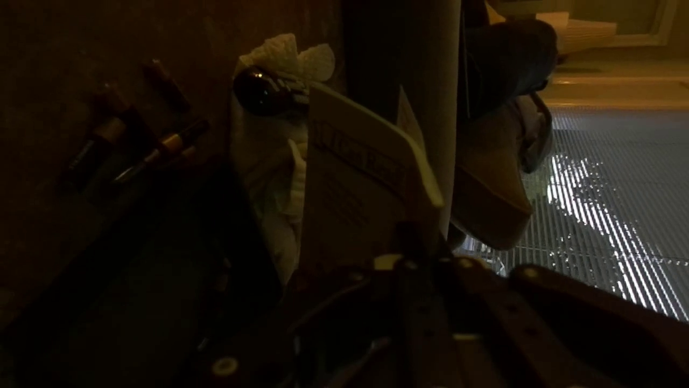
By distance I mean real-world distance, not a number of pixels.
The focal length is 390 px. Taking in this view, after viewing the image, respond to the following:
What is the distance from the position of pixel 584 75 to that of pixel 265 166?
4596mm

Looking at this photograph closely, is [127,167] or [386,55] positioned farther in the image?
[386,55]

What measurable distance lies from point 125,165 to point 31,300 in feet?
0.315

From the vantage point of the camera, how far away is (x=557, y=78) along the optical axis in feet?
13.096

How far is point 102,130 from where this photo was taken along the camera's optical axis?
0.241 m

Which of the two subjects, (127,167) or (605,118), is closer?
(127,167)

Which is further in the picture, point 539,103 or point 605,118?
point 605,118

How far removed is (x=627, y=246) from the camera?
1.503 meters

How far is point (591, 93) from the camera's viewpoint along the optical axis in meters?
3.377

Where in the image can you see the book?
(356, 166)

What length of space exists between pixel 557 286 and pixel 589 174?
88.98 inches

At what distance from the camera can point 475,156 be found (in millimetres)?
851

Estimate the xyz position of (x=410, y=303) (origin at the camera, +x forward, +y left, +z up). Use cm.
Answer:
(10.0, -1.6, -2.7)

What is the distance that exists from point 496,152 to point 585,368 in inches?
34.84

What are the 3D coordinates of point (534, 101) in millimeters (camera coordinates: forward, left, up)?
(1292, -610, 310)

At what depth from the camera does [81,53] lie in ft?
0.768

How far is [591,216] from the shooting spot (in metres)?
1.703

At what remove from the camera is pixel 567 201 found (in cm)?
183.0
